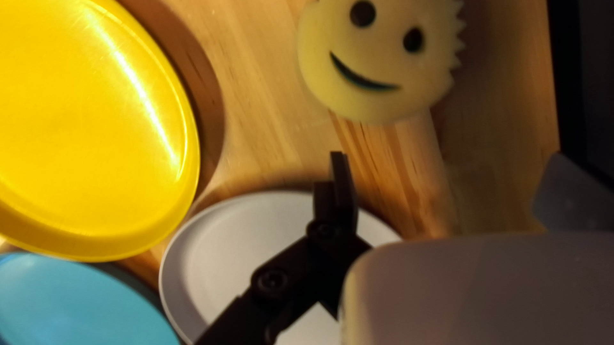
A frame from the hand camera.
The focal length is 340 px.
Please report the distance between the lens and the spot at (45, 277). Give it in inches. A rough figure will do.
Looking through the camera, the spot at (45, 277) is about 14in away.
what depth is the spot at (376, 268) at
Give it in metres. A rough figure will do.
In this image, the depth of the spot at (376, 268) is roughly 0.07m.
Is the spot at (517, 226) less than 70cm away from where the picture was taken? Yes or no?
yes
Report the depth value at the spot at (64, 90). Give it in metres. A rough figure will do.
The camera sees the spot at (64, 90) at a depth of 0.26m.
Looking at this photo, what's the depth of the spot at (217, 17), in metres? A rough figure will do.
The spot at (217, 17) is at a depth of 0.23m.
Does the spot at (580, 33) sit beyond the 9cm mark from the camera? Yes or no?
yes
